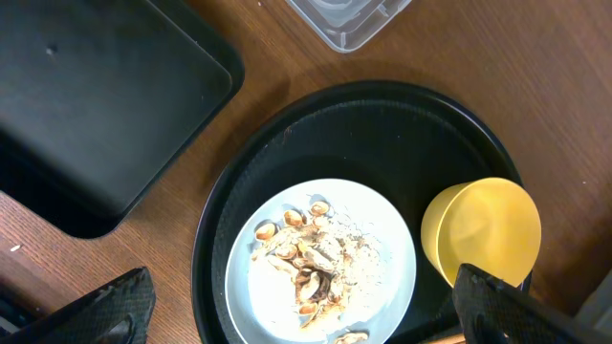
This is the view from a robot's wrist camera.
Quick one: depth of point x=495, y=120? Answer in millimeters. 354mm
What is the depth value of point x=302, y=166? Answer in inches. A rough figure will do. 12in
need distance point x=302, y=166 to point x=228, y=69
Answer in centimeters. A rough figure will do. 11cm
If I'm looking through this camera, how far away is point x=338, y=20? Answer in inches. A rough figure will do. 12in
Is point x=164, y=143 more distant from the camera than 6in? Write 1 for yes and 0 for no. 1
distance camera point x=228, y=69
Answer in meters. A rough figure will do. 0.28m
